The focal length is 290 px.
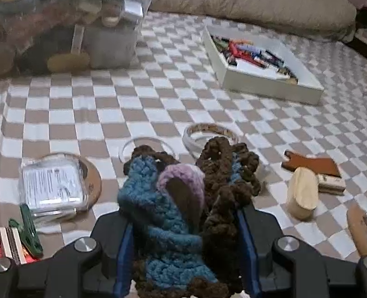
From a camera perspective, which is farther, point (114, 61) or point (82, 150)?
point (114, 61)

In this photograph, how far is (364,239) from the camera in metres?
0.172

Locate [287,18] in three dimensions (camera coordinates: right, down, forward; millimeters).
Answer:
(447, -547, 1085)

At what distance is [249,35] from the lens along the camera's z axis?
86.3 cm

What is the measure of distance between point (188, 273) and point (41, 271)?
48 millimetres

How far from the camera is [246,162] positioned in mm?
118

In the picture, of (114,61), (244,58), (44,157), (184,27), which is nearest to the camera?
(44,157)

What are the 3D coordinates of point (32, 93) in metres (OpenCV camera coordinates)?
(-0.262, -0.091, 0.448)

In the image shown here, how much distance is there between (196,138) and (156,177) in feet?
1.162

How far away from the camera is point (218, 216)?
0.098 metres

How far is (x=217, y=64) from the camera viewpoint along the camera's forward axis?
2.155 ft

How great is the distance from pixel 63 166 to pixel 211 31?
26.46 inches

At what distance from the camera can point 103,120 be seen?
43.4 cm

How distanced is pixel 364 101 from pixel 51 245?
930mm

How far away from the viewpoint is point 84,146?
0.383 m

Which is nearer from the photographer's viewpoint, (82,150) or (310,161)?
(82,150)

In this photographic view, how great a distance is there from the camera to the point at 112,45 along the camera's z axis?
549mm

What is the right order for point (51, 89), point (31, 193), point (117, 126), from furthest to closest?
point (51, 89)
point (117, 126)
point (31, 193)

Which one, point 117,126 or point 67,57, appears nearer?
point 117,126

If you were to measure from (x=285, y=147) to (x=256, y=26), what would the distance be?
2.609 ft

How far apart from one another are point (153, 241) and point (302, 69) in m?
0.785

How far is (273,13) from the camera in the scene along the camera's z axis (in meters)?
1.061

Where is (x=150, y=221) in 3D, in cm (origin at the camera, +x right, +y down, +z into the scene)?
(-1.1, 2.4, 9.6)
